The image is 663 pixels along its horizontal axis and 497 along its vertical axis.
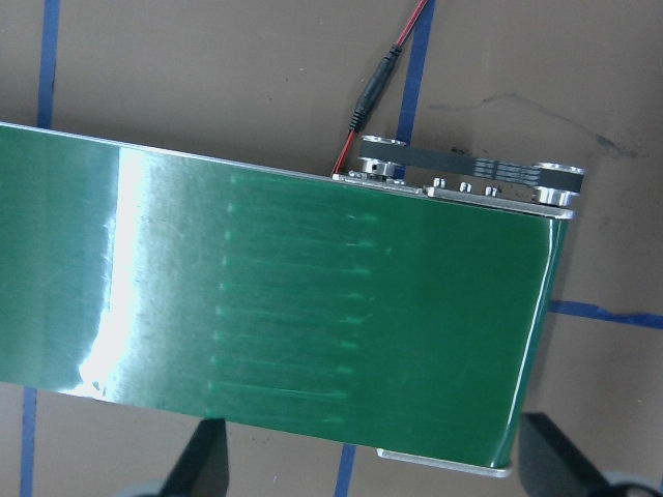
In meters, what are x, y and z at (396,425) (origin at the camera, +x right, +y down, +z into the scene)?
(0.035, 0.102, 0.275)

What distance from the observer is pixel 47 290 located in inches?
10.72

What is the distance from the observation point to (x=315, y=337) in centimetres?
27.0

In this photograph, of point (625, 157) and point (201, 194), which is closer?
point (201, 194)

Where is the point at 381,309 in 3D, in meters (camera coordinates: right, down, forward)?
(0.026, 0.034, 0.266)

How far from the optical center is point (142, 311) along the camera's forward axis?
0.271 meters

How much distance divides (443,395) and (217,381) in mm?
130

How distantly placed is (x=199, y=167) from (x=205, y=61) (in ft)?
0.321

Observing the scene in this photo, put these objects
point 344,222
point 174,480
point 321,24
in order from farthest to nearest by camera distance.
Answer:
1. point 321,24
2. point 344,222
3. point 174,480

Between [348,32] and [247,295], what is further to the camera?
[348,32]

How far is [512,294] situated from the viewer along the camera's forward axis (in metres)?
0.262

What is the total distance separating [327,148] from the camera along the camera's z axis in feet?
1.054

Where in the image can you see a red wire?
(409, 28)

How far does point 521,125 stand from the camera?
0.315 meters

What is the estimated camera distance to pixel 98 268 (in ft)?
0.884

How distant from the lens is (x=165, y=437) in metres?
0.361

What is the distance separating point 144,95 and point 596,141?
0.988 ft

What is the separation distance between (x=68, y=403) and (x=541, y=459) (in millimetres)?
349
